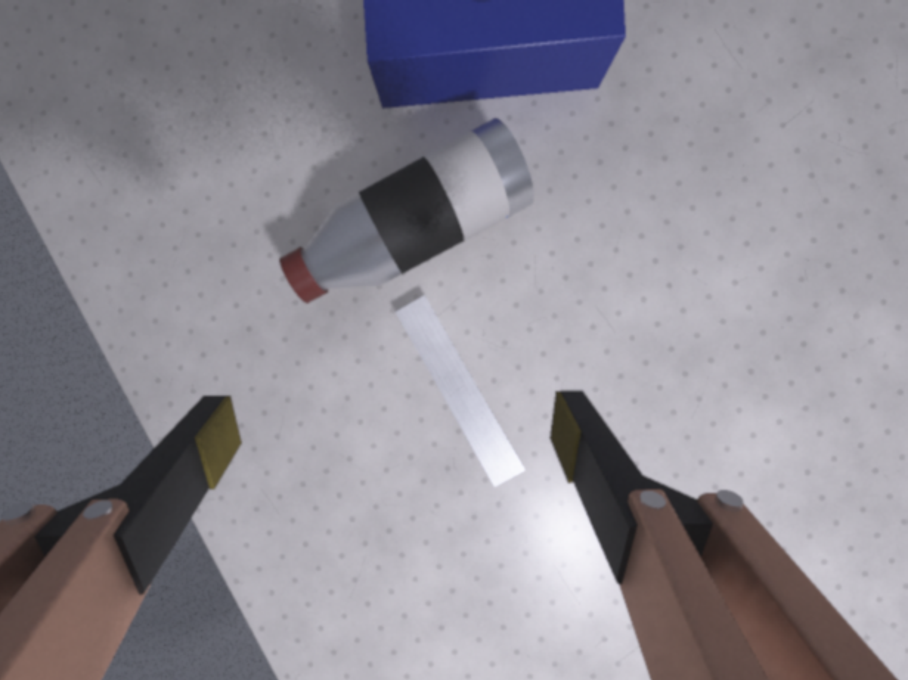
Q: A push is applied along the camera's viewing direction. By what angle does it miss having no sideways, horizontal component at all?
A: 1°
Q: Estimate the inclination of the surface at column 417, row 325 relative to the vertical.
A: 90°
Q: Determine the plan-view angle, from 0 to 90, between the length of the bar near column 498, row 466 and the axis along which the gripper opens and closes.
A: 61°
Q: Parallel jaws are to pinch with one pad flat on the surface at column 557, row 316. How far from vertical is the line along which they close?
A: 0°
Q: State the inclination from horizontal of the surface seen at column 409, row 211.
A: 10°
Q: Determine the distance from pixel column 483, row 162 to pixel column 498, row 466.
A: 17.1 centimeters
